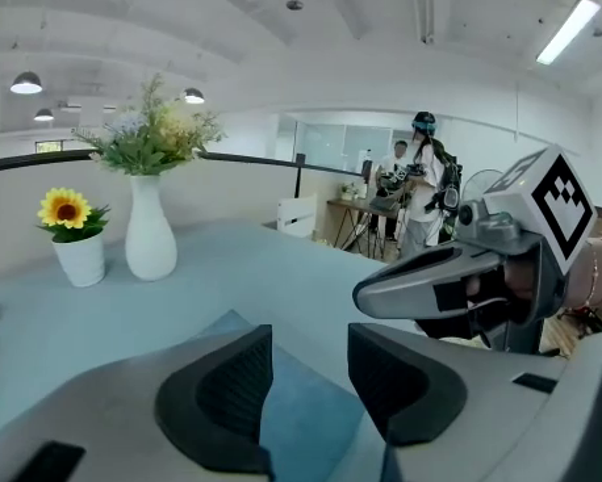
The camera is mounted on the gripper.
[request] I'm wondering how far the point at x=329, y=100 is from the point at x=178, y=100. Measure in centimetres. Tell me briefly.
[reply] Roughly 367.4 centimetres in a straight line.
[request] Which sits in front relative to the camera, the point at x=217, y=162 or the point at x=251, y=347? Tell me briefly.
[reply] The point at x=251, y=347.
[request] I want the one farther from the camera, the point at x=187, y=174 or the point at x=209, y=204. Tell me briefly.
[reply] The point at x=209, y=204, by depth.
